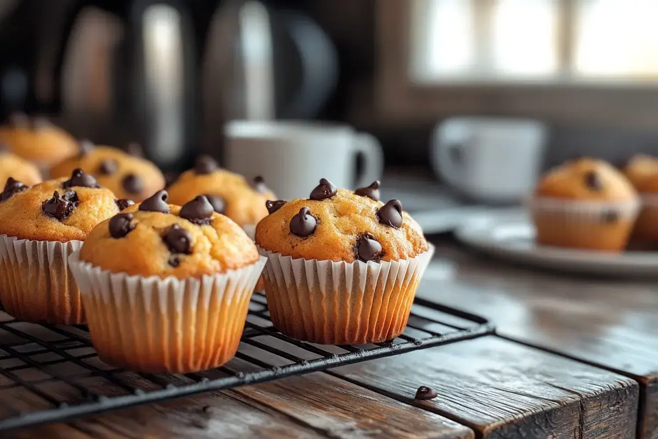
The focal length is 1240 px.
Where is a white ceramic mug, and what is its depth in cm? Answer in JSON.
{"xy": [300, 155], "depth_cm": 77.9}
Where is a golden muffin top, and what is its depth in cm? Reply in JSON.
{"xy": [170, 240], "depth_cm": 47.6}
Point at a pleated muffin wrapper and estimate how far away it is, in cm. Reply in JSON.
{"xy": [165, 316], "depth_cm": 48.0}
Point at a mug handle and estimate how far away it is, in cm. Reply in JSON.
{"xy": [369, 158], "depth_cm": 86.7}
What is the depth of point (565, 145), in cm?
108.8
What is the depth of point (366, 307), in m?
0.532
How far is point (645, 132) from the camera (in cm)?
100.0
